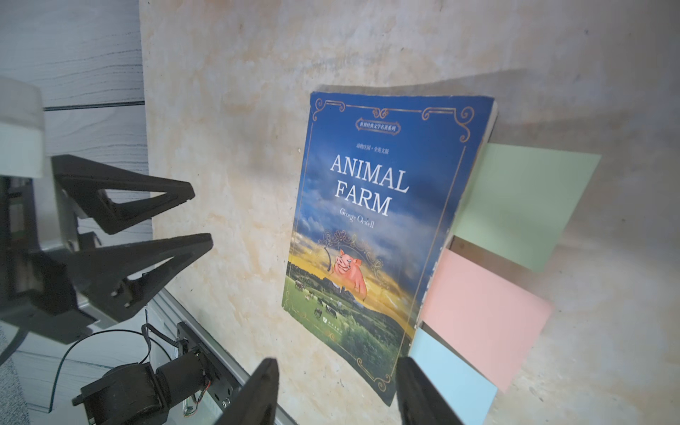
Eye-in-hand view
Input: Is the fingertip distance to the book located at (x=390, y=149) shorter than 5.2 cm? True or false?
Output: False
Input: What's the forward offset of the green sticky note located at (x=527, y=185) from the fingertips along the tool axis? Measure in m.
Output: The forward distance from the fingertips along the approach axis to the green sticky note located at (x=527, y=185) is 0.057 m.
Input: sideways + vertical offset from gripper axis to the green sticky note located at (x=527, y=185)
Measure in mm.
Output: In the gripper's frame, pointing the fingers straight at the green sticky note located at (x=527, y=185) calls for a shift of 98 mm right and 49 mm up.
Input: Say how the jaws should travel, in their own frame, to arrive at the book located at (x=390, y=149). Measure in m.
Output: Measured from the fingertips in the gripper's own frame, the book located at (x=390, y=149) lies 0.035 m right, 0.057 m up and 0.105 m forward.
